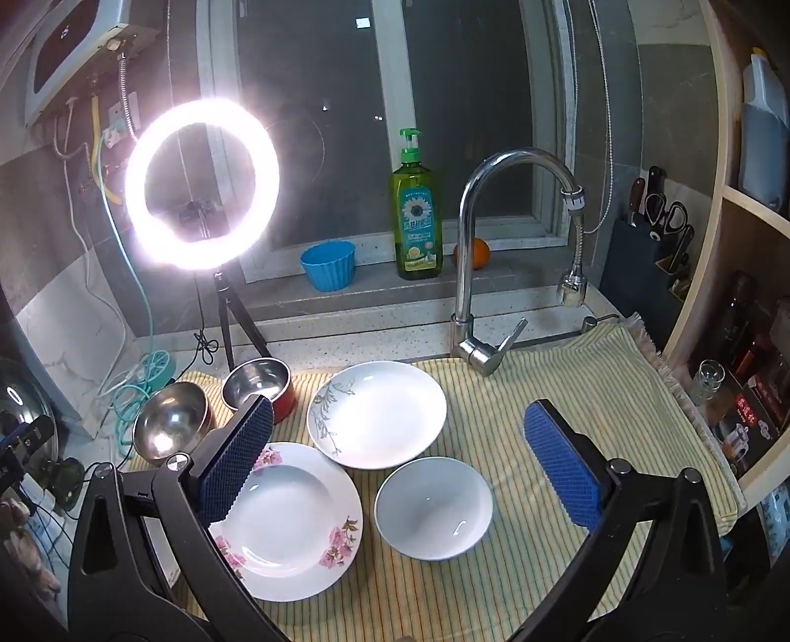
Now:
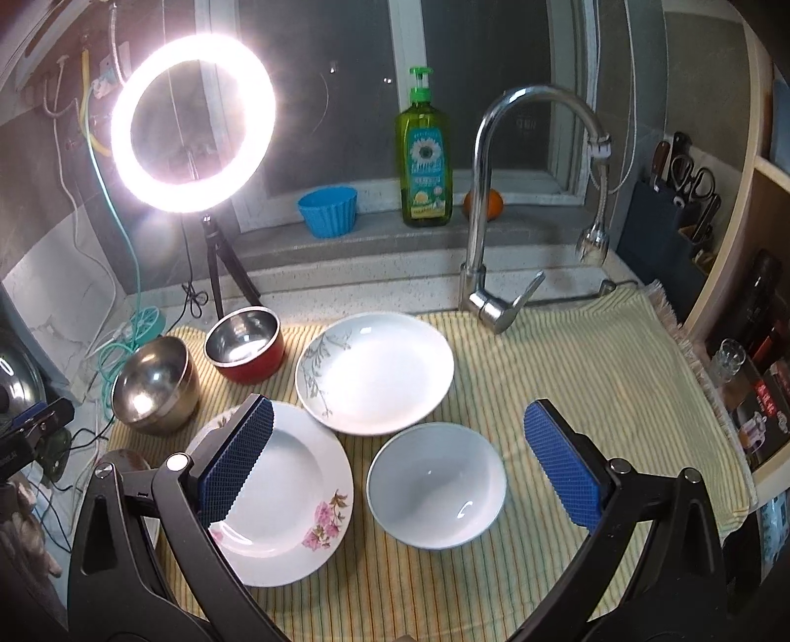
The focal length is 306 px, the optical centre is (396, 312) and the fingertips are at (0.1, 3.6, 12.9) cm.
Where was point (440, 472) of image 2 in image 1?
[437, 498]
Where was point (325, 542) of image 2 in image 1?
[339, 561]
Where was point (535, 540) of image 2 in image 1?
[524, 553]
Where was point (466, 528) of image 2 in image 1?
[462, 541]
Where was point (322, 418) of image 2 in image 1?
[332, 456]
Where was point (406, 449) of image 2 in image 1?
[407, 479]
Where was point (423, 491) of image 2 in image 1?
[423, 514]
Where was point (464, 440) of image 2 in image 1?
[458, 471]
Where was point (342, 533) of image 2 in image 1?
[354, 552]
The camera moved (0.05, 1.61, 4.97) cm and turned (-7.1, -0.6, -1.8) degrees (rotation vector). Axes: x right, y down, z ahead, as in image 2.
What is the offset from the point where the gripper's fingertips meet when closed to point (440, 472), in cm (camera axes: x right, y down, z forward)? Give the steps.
In image 1: (437, 498)
Lens distortion: too large to triangulate
Depth by eye ≈ 24.4 cm
Right of the camera ≈ 3.9 cm
Down from the camera ≈ 14.3 cm
Offset = (right, down, depth) − fingertips = (3.9, 14.3, 24.4) − (0.1, 3.6, 12.9) = (3.8, 10.7, 11.5) cm
Between the fingers? no
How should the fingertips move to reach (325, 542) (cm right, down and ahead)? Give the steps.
In image 1: (339, 561)
Lens distortion: too large to triangulate
Depth by eye ≈ 19.9 cm
Right of the camera ≈ -6.1 cm
Down from the camera ≈ 19.6 cm
Offset = (right, down, depth) − fingertips = (-6.1, 19.6, 19.9) − (0.1, 3.6, 12.9) = (-6.2, 16.0, 7.0) cm
Between the fingers? no
